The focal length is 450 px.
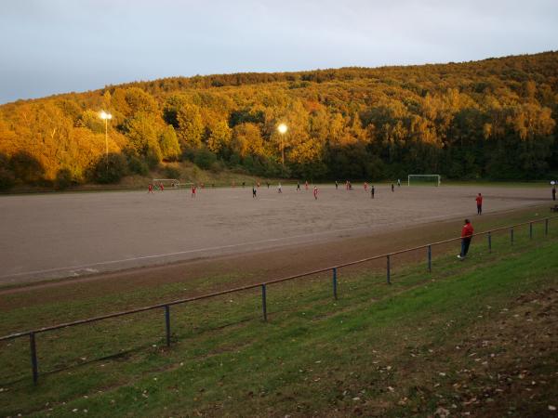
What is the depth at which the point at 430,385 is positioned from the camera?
594cm

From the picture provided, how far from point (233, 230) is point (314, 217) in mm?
8284

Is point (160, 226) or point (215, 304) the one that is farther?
point (160, 226)

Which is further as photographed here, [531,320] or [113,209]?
[113,209]

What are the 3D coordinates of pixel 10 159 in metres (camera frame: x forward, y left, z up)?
(77.00, 45.97, 8.52)

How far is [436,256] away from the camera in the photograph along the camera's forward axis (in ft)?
59.1

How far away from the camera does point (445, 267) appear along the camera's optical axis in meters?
15.7

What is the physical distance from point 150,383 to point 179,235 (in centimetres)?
1833

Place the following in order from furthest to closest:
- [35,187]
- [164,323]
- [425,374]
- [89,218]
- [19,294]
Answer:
[35,187] → [89,218] → [19,294] → [164,323] → [425,374]

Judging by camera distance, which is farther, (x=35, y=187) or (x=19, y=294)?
(x=35, y=187)

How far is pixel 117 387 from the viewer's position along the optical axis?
7.33m

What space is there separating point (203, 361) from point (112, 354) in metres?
2.02

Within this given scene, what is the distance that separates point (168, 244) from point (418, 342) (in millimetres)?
16606

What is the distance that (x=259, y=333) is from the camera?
984 cm

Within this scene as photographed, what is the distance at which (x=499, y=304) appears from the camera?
9.26 m

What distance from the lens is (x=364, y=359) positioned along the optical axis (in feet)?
24.1

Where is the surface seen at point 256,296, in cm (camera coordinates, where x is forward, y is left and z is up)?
(1312, 67, -257)

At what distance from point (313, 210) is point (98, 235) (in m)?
18.8

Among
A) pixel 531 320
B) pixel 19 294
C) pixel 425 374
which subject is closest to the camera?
pixel 425 374

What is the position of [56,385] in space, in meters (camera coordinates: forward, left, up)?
(7.55, 3.74, -2.96)

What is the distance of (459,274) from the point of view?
14383 mm

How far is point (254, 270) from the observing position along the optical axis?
16484mm

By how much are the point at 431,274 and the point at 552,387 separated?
9779mm
